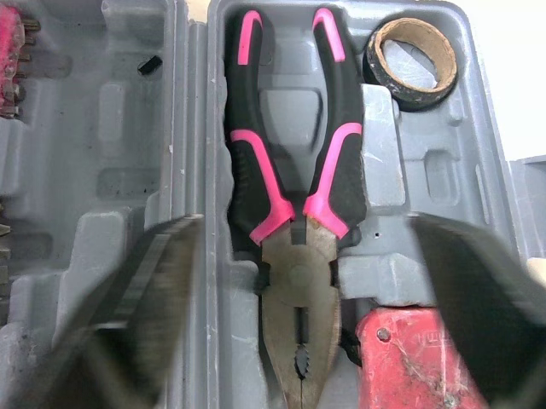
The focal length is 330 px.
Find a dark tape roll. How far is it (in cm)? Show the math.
Location: (419, 96)
Edge pixels: (382, 25), (445, 97)
Span in pixels = sqrt((445 - 382)**2 + (97 - 25)**2) = 96 px
Real span ~ 4.2 cm
Depth = focal length * real span / span in pixels = 330 * 4.2 / 96 = 14.4 cm
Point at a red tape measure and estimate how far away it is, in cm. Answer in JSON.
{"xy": [414, 361], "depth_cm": 10.7}
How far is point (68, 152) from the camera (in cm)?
13.4
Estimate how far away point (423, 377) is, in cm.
10.6
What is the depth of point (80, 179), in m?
0.132
